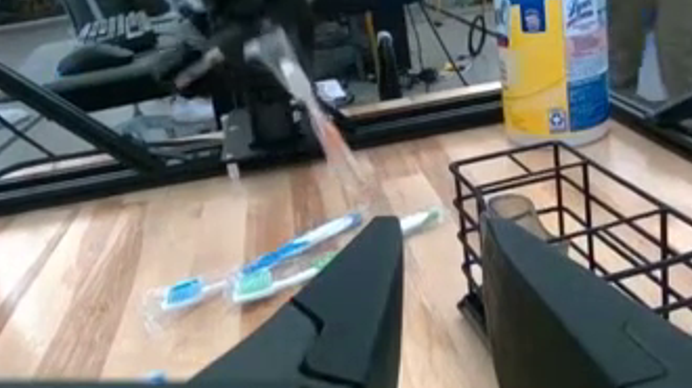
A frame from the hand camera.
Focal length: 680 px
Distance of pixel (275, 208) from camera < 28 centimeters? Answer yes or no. no
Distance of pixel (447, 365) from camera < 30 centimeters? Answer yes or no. no
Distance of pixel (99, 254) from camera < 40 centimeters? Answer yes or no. no
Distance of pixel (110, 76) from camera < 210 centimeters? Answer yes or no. yes
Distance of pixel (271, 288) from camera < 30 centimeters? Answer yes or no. no
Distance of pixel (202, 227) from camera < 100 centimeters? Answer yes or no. yes
